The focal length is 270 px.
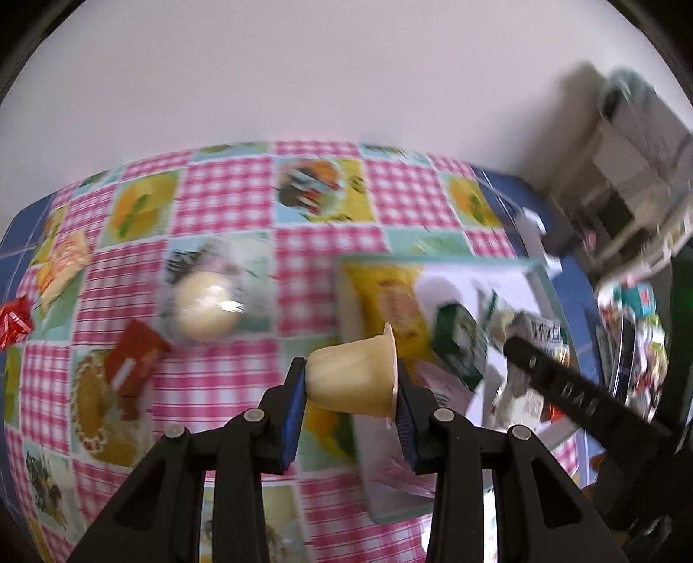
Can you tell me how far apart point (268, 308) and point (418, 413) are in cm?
18.8

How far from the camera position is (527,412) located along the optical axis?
205 mm

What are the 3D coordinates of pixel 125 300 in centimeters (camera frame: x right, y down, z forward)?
(-23.0, 0.4, 20.9)

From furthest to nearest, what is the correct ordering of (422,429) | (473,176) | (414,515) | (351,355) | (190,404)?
1. (473,176)
2. (190,404)
3. (414,515)
4. (351,355)
5. (422,429)

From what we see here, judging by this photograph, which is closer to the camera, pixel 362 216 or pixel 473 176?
pixel 362 216

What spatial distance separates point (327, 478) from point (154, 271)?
0.26 m

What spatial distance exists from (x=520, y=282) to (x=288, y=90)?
0.41 meters

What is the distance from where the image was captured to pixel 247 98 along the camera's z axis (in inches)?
10.65

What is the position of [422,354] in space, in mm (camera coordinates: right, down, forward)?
(60, 46, 200)

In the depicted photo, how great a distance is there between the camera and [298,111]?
0.31 meters

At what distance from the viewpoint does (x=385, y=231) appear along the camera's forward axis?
1.003 ft

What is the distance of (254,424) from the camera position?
6.9cm

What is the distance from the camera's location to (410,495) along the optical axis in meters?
0.17

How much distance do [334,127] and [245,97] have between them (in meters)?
0.14

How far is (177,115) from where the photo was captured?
256mm

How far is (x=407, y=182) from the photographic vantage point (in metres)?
0.35

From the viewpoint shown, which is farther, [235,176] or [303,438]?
[235,176]

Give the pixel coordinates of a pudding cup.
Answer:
[355, 377]
